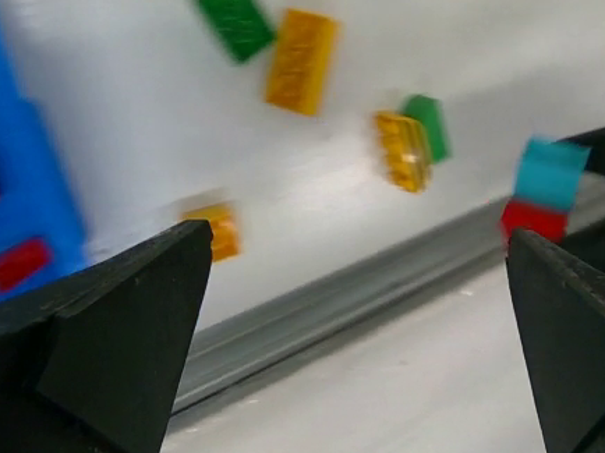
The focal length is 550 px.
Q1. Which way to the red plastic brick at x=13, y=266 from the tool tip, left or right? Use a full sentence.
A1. For alignment with the red plastic brick at x=13, y=266, the direction of travel is left.

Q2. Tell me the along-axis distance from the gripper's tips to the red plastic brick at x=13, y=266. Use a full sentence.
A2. Ignoring sideways offset, the red plastic brick at x=13, y=266 is ahead of the fingertips along the gripper's axis by 71 mm.

